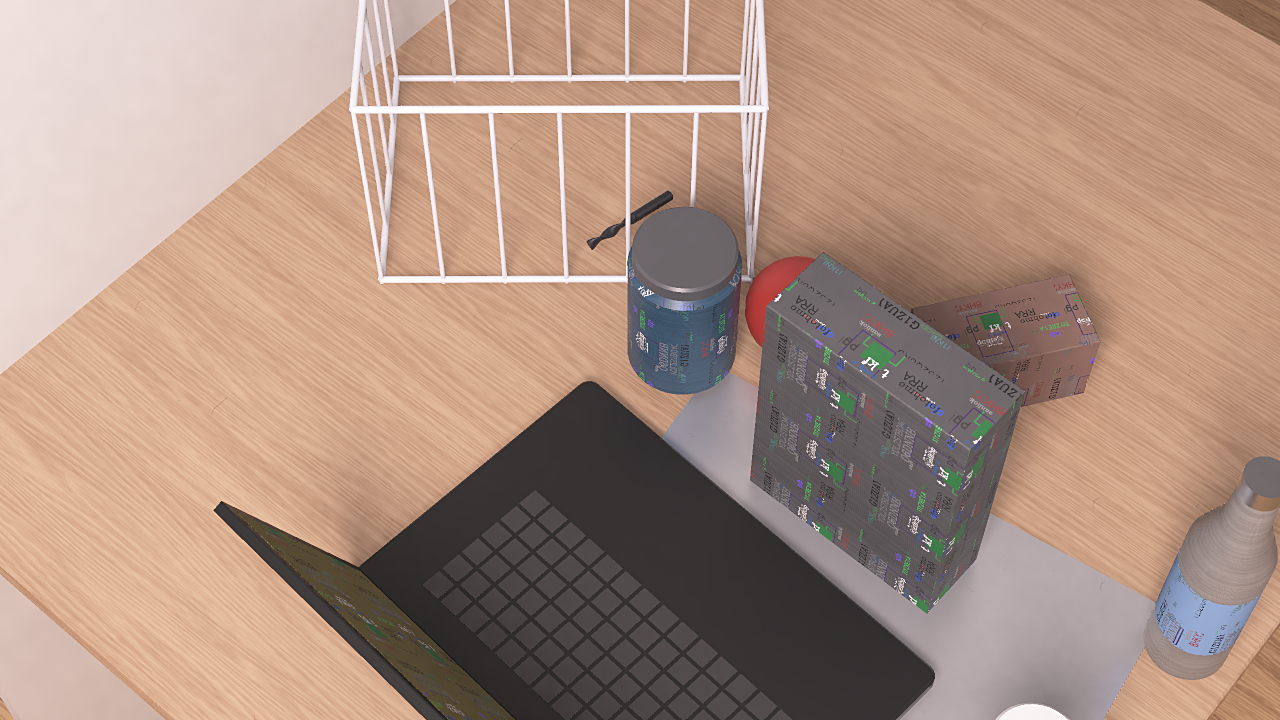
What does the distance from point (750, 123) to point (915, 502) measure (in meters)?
0.398

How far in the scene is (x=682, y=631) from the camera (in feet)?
4.864

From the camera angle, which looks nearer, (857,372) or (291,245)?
(857,372)

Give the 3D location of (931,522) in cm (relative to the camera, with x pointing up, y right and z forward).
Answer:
(-10.9, 19.6, 141.1)

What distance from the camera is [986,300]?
61.95 inches

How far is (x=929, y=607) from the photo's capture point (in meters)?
1.499

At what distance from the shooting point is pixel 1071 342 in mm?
1553

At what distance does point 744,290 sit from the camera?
1666 mm

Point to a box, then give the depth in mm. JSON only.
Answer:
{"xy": [879, 430], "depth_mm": 1379}

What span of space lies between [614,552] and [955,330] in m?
0.303

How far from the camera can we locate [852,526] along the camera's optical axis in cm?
149.7

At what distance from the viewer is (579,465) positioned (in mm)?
1559

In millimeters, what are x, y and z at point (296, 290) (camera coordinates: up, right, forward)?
(55, -273, 1664)

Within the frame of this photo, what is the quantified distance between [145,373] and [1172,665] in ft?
2.614

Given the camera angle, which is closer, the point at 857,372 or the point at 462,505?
the point at 857,372

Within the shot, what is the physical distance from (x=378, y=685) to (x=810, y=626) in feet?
1.010

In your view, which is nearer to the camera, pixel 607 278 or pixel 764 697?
pixel 764 697

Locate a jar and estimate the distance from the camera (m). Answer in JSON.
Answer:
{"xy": [683, 300], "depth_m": 1.503}

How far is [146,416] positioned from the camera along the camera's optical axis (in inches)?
62.93
